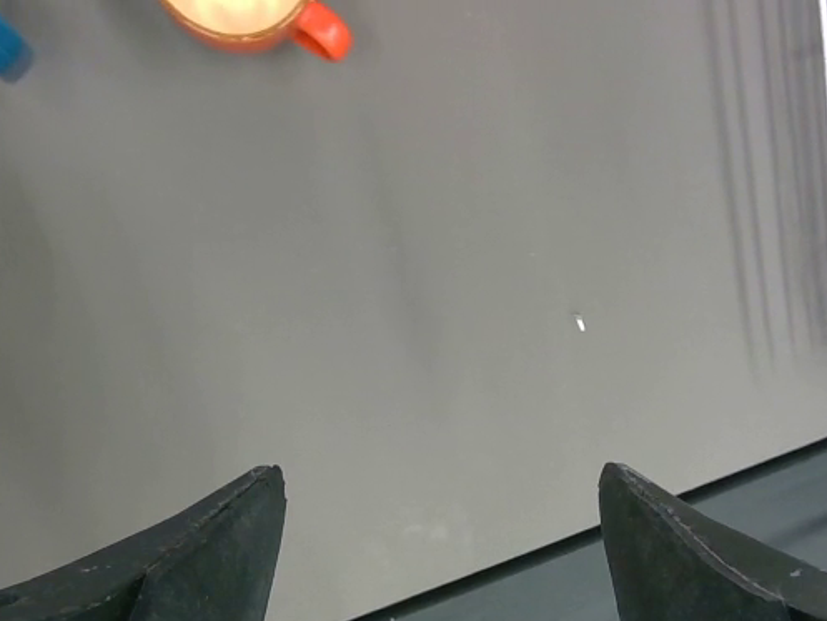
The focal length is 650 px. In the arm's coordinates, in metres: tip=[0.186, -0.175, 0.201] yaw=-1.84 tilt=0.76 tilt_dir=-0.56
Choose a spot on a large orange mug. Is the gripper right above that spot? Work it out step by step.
Large orange mug: at (230, 22)
Where the gripper would land: (348, 384)
Offset right in the picture ≈ -0.046 m
Offset up in the picture ≈ 0.146 m
Picture right, in the arm's axes = (cos(yaw), sin(yaw)) = (cos(-1.84), sin(-1.84)) = (-0.266, -0.964)
Picture up, in the arm's axes = (-sin(yaw), cos(yaw)) = (0.964, -0.266)
Move = offset right · picture right + offset up · picture up = -0.046 · (-0.266, -0.964) + 0.146 · (0.964, -0.266) = (0.153, 0.006) m
Goal = tip + move = (0.186, -0.175) + (0.153, 0.006) = (0.339, -0.169) m
Length of the move = √(0.153² + 0.006²) = 0.153 m
Lined up (within 0.02 m)? 0.153 ≥ 0.02, so no
